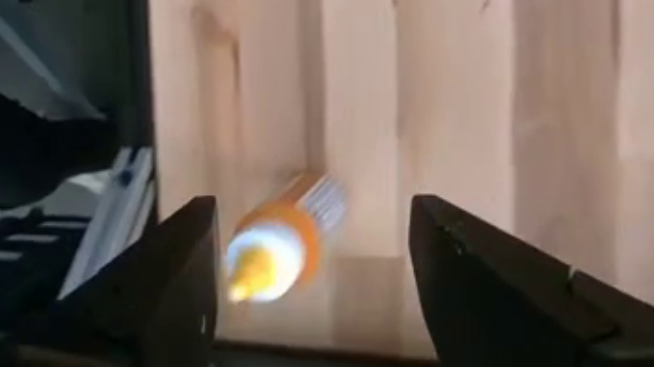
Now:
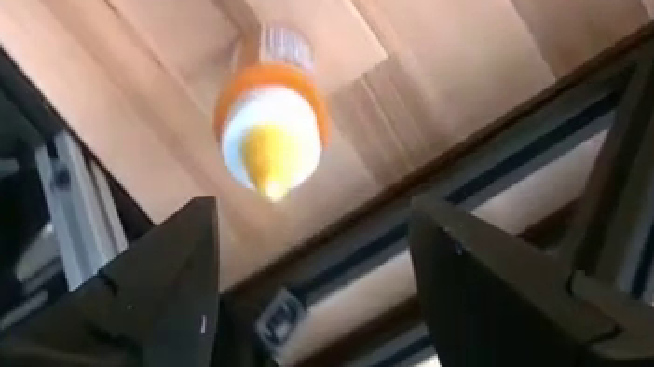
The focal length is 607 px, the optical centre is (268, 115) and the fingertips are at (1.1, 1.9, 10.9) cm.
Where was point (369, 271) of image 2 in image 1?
out of view
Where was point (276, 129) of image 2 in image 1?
[272, 258]
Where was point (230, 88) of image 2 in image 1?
[265, 206]
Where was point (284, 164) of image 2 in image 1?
[257, 282]
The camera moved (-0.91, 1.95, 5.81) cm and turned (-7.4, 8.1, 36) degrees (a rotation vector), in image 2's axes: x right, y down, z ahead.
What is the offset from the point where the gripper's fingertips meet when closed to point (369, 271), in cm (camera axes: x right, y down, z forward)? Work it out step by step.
Match in image 1: out of view, so can't triangulate
Depth ≈ 26.2 cm
Right of the camera = (x − centre x) × depth / focal length = (369 − 268) × 26.2 / 607 = 4.4 cm
Down from the camera = (y − centre y) × depth / focal length = (271 − 115) × 26.2 / 607 = 6.7 cm
From the fingertips = (right, down, depth) − fingertips = (4.4, 6.7, 26.2) − (1.1, 1.9, 10.9) = (3.3, 4.8, 15.3) cm
Between the fingers? no
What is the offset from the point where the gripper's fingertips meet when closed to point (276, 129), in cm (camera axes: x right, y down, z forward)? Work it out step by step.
Match in image 1: (272, 258)
Lens distortion: small
Without the rotation = (272, 258) rotated by (7.4, -8.1, -36) degrees = (250, 179)
Disparity in y = 179 − 129 = 50 px
Pixels from centre = 179 − 115 = 64 px
Depth = (focal length × move down − pixels from centre × move ahead) / disparity = (607 × 1.95 − 64 × 5.81) / 50 = (1183.65 − 371.84) / 50 = 811.81 / 50 = 16.2 cm
Right of the camera = (x − centre x) × depth / focal length = (276 − 268) × 16.2 / 607 = 0.2 cm
Down from the camera = (y − centre y) × depth / focal length = (129 − 115) × 16.2 / 607 = 0.4 cm
From the fingertips = (right, down, depth) − fingertips = (0.2, 0.4, 16.2) − (1.1, 1.9, 10.9) = (-0.9, -1.5, 5.3) cm
Between the fingers? no
